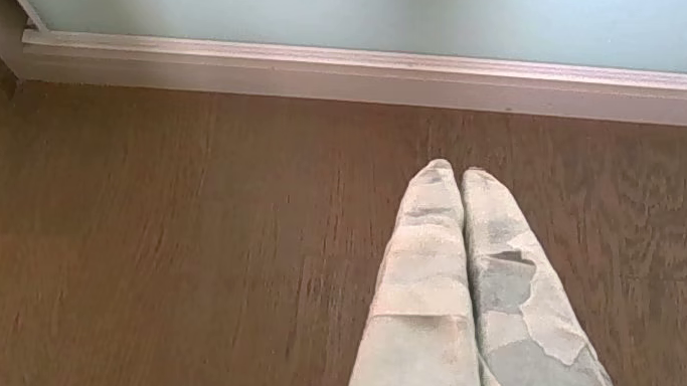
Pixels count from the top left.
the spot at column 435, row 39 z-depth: 0.765 m
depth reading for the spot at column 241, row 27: 0.795 m
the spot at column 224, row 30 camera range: 0.803 m
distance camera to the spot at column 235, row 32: 0.805 m
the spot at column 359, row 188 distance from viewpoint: 0.810 m
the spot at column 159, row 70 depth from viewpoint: 0.858 m
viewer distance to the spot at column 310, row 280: 0.762 m
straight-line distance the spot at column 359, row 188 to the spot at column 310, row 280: 0.133 m
